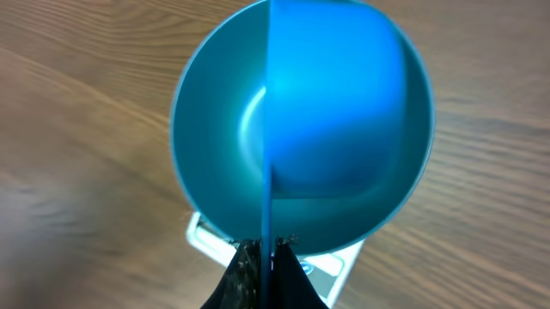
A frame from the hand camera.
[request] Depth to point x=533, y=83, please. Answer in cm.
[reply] about 22.1 cm
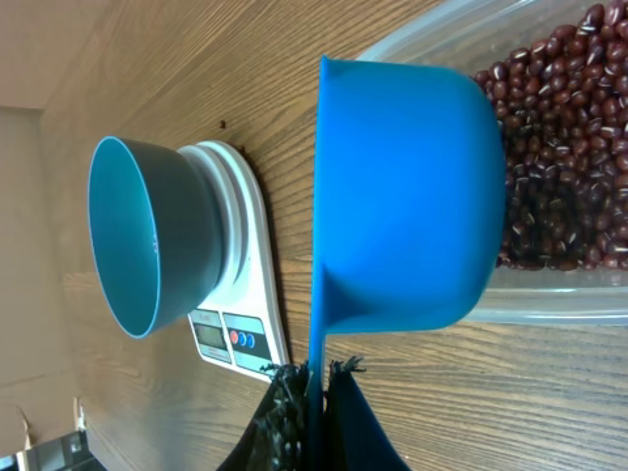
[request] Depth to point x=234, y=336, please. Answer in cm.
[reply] about 40.1 cm
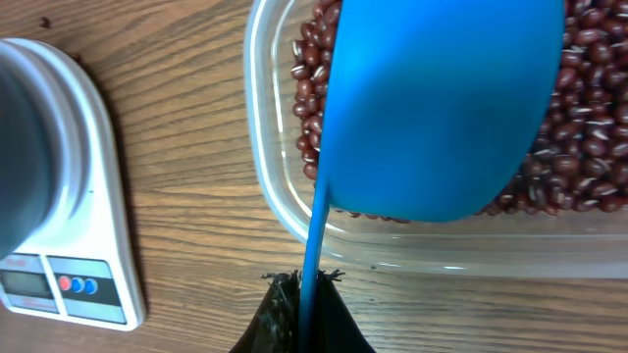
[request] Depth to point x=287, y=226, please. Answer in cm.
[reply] about 19.7 cm
